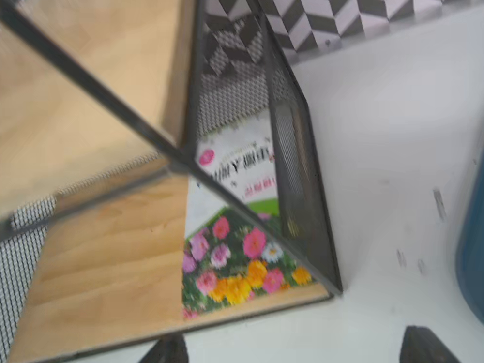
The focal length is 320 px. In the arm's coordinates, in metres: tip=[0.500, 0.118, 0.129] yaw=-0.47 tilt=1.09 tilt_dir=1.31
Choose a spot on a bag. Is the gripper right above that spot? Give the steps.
Bag: at (237, 255)
Where the gripper would land: (345, 361)
Offset right in the picture: about -0.063 m
Offset up in the picture: about 0.060 m
Picture right, in the arm's axes = (cos(yaw), sin(yaw)) = (cos(-0.47), sin(-0.47)) = (0.892, -0.453)
Picture up, in the arm's axes = (-sin(yaw), cos(yaw)) = (0.453, 0.892)
Move = offset right * picture right + offset up * picture up = -0.063 * (0.892, -0.453) + 0.060 * (0.453, 0.892) = (-0.029, 0.082) m
New position = tip + move = (0.500, 0.118) + (-0.029, 0.082) = (0.471, 0.200) m
Distance to move = sqrt((-0.029)^2 + 0.082^2) = 0.087 m
Lined up (within 0.02 m)? 0.087 >= 0.02, so no
